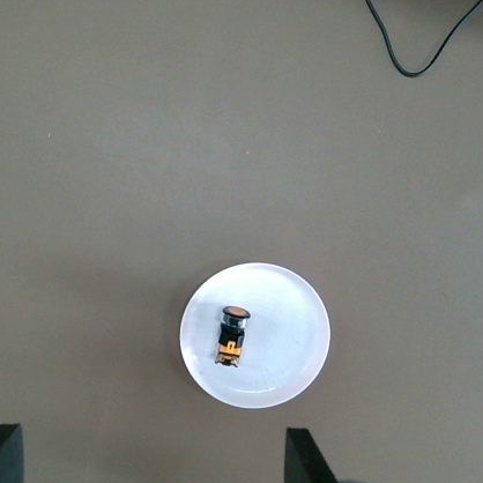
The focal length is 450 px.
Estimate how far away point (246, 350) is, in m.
0.57
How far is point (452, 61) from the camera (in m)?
0.53
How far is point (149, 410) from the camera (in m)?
0.58
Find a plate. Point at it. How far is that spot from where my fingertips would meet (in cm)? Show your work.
Where the fingertips would meet: pixel (158, 438), depth ≈ 16.4 cm
Plate: pixel (289, 331), depth ≈ 56.2 cm
Forward = object depth - fingertip depth = 56.2 - 16.4 = 39.8 cm
Right of the fingertips ≈ 13.8 cm
Down from the fingertips ≈ 1.0 cm
Total distance = √(forward² + right² + down²) = √(39.8² + 13.8² + 1.0²) = 42.1 cm
